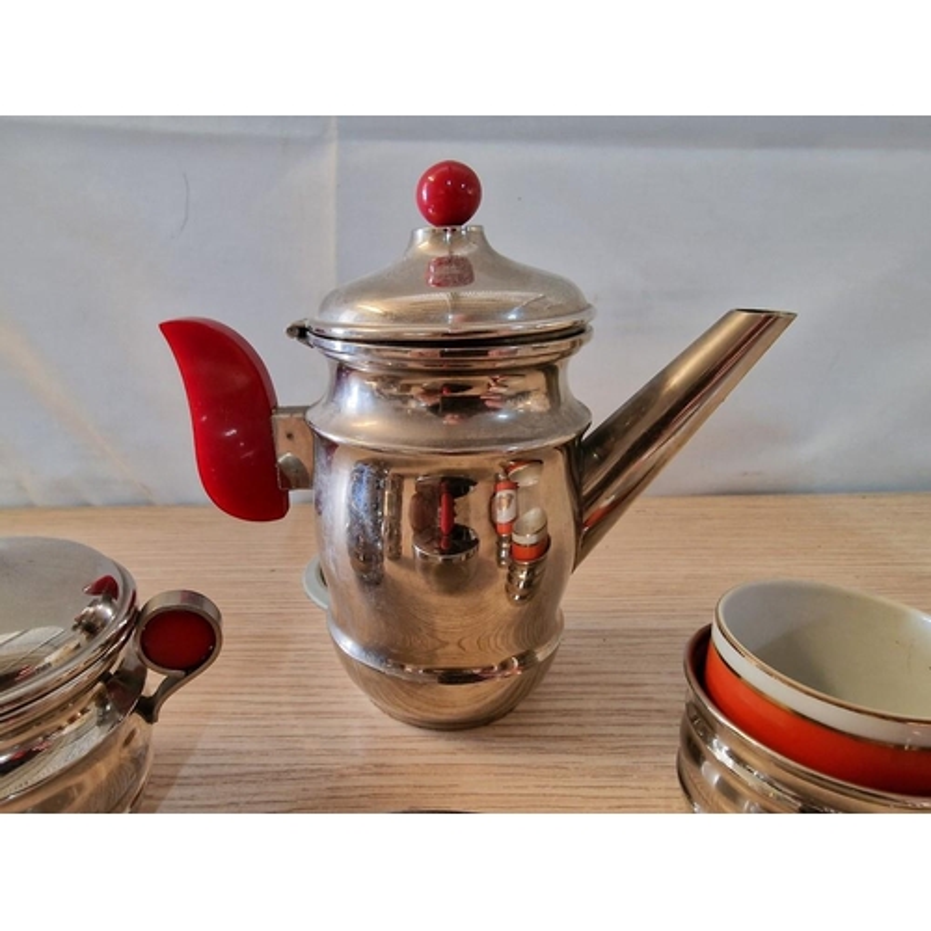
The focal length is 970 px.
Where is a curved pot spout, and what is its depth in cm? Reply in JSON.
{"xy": [667, 416], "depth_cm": 35.1}
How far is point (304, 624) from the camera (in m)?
0.430
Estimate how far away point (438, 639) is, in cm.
32.8
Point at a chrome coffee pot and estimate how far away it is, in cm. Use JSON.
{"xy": [447, 458], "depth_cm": 30.2}
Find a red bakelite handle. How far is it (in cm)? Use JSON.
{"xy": [229, 418], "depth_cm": 35.1}
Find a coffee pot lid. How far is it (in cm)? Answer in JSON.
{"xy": [449, 282], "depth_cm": 30.2}
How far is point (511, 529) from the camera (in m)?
0.314
